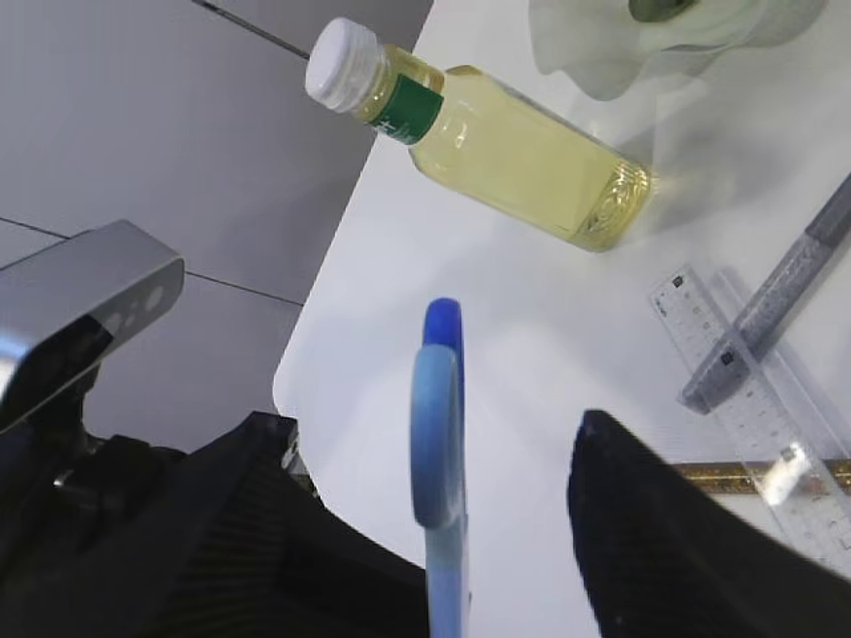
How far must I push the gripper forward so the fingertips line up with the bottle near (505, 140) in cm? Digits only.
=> 24.7
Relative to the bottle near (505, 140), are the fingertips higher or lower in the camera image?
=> lower
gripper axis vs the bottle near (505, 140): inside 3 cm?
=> no
